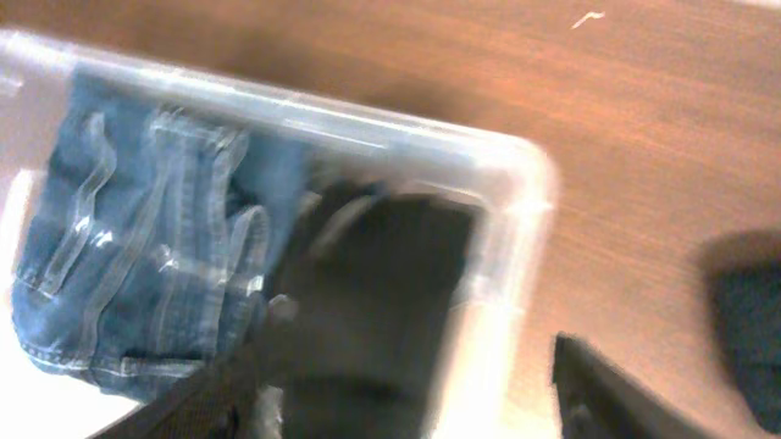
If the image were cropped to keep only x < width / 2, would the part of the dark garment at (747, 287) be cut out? yes
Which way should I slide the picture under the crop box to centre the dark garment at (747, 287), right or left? left
